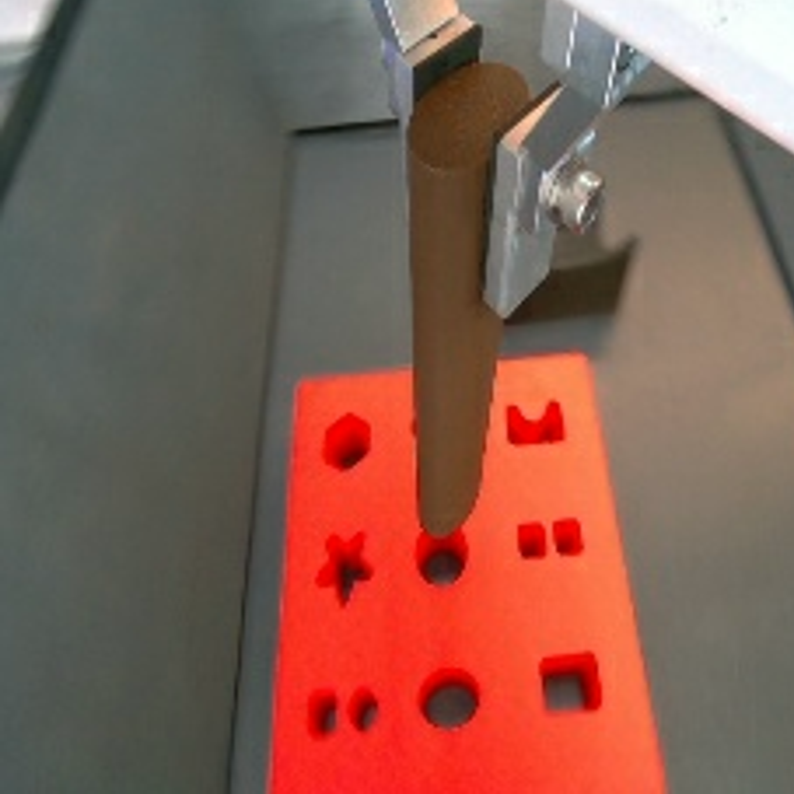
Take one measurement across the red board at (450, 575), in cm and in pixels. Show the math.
Physical size ~ 22.3 cm
Endpoints: (285, 575), (624, 575)
Size in pixels = 624 - 285 = 339 px
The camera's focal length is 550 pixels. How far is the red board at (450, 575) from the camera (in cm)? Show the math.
Depth = focal length * physical size / size in pixels = 550 * 22.3 / 339 = 36.2 cm
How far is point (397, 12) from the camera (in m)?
0.117
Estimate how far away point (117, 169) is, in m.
0.437
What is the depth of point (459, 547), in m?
0.388
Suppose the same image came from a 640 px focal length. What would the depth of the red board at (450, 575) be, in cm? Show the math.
Depth = focal length * physical size / size in pixels = 640 * 22.3 / 339 = 42.1 cm
